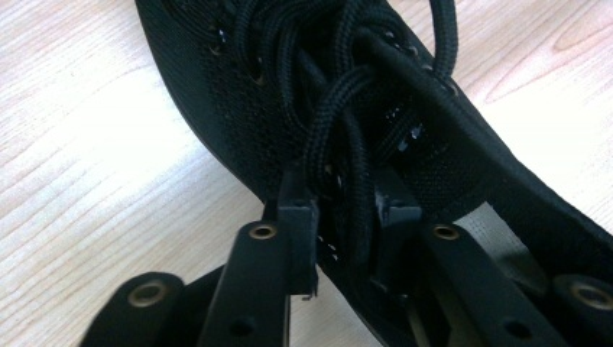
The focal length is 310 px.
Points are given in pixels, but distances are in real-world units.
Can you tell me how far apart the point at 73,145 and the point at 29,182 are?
0.097 ft

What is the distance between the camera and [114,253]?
162mm

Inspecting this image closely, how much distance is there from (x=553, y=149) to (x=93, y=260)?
0.252 meters

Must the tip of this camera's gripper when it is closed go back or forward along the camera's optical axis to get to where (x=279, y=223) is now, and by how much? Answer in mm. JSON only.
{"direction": "back", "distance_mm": 34}

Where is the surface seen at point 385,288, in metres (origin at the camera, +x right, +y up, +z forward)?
(0.021, -0.031, 0.083)

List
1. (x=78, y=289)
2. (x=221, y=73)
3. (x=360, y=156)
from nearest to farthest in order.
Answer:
(x=360, y=156)
(x=221, y=73)
(x=78, y=289)

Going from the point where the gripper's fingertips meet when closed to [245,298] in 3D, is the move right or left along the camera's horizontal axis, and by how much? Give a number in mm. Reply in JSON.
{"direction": "left", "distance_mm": 21}

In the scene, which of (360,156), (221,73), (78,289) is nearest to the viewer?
(360,156)

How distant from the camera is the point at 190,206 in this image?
0.164 m

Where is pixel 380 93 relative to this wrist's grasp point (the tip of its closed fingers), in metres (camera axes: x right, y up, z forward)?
(0.013, 0.031, -0.016)

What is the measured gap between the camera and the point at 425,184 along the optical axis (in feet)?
0.358

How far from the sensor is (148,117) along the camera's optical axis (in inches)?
6.55

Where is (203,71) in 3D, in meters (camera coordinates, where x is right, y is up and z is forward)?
(-0.047, 0.047, 0.143)

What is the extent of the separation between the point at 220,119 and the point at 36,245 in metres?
0.121

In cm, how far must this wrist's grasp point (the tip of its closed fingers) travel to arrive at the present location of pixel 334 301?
7.8

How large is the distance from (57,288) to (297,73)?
16.5 cm

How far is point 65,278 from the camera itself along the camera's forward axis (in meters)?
0.161

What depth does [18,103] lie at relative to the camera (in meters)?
0.166

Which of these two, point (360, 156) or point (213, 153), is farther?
point (213, 153)

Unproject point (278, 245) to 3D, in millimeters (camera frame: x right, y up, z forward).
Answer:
(-6, -16, 70)

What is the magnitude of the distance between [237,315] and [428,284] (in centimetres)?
4.3

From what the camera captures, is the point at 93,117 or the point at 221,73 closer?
the point at 221,73

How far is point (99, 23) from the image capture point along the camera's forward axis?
0.554 ft

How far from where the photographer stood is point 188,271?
0.532 feet

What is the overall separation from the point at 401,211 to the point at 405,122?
0.034 m

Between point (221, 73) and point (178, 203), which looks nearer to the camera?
point (221, 73)

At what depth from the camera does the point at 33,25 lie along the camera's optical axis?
6.62 inches
